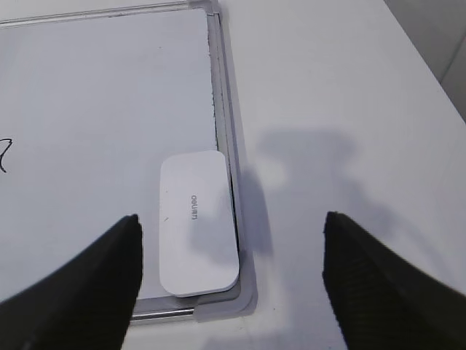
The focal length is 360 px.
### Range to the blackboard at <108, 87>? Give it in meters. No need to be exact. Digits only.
0.45

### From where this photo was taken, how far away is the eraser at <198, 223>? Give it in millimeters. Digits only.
292

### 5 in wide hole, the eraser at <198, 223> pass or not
yes

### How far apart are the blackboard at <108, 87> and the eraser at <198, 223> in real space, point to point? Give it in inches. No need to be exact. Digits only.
10

